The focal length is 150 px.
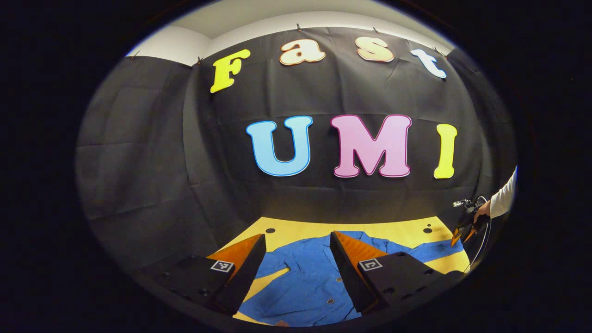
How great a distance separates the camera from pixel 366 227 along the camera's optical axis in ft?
2.099

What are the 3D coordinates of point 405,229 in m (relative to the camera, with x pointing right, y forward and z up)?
(0.544, 0.526, -0.340)

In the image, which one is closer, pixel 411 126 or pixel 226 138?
pixel 411 126

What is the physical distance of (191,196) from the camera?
0.775 meters

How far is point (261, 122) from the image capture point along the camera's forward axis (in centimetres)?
69.6

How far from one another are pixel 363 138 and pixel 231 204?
37.25 inches

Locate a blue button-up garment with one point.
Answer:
[307, 282]

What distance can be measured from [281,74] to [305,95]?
194 millimetres

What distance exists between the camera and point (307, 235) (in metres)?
0.664

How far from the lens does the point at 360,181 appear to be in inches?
24.31

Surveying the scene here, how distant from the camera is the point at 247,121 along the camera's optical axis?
0.722m

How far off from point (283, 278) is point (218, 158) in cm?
83.3

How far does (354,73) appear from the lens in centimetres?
47.8

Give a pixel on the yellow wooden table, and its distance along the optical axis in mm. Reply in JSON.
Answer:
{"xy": [370, 227], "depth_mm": 630}

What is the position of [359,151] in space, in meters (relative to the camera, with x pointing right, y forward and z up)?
(0.256, 0.561, 0.082)

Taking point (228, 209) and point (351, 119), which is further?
point (228, 209)

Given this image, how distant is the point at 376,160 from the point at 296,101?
0.452 m

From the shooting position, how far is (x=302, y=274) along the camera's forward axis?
39.0 cm
